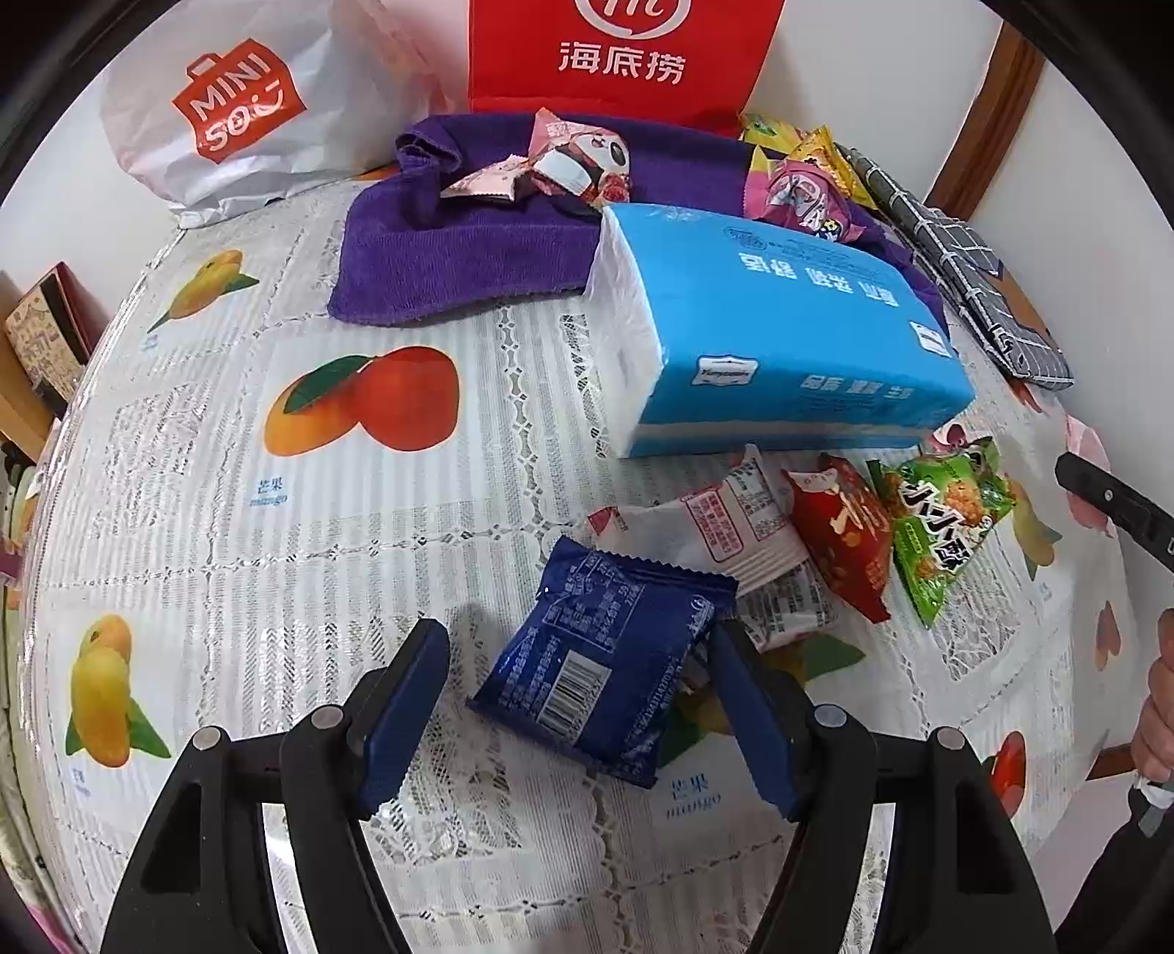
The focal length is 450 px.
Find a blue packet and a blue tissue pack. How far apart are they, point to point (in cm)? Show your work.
Blue packet: at (604, 660), depth ≈ 10.8 cm
Blue tissue pack: at (793, 344), depth ≈ 11.6 cm
Difference across the image ≈ 10.3 cm
Depth difference = 11.6 - 10.8 = 0.8 cm
Total distance = √(difference across the image² + depth difference²) = √(10.3² + 0.8²) = 10.3 cm
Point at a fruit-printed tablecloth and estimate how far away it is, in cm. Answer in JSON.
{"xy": [219, 456], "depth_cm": 13.9}
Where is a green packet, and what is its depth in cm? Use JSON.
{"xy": [938, 521], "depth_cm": 12.9}
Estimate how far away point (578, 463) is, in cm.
15.5
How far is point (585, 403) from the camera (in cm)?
16.7
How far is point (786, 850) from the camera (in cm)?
10.2
